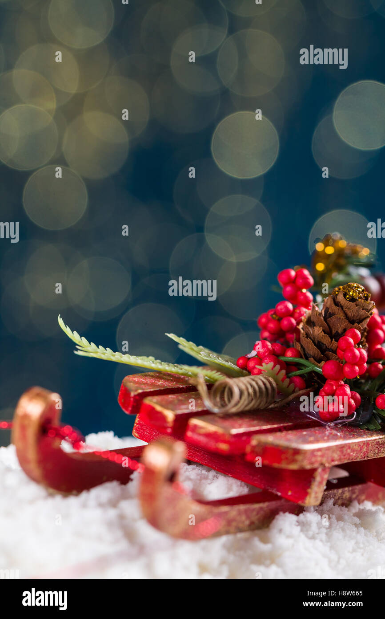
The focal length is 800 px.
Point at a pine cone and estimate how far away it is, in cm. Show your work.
Pixel: (334, 322)
Endpoints: (302, 356), (365, 290)
Apparent size = √((365 − 302)² + (356 − 290)²) = 91 px
True size ≈ 3.7 cm
Depth = focal length × true size ÷ apparent size = 800 × 3.7 ÷ 91 = 32.5 cm
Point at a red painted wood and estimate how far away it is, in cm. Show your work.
Pixel: (248, 471)
Endpoints: (133, 430), (322, 493)
Apparent size = √((322 − 133)² + (493 − 430)²) = 199 px
True size ≈ 7.4 cm
Depth = focal length × true size ÷ apparent size = 800 × 7.4 ÷ 199 = 29.7 cm
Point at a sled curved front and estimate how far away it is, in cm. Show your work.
Pixel: (51, 452)
Endpoints: (15, 414), (125, 482)
Apparent size = √((125 − 15)² + (482 − 414)²) = 129 px
True size ≈ 4.5 cm
Depth = focal length × true size ÷ apparent size = 800 × 4.5 ÷ 129 = 27.9 cm
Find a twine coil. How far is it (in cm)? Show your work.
Pixel: (242, 393)
Endpoints: (200, 393), (310, 388)
Apparent size = √((310 − 200)² + (393 − 388)²) = 110 px
True size ≈ 4.0 cm
Depth = focal length × true size ÷ apparent size = 800 × 4.0 ÷ 110 = 29.1 cm
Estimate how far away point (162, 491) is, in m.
0.250
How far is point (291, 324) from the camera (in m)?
0.343
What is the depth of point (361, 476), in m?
0.323
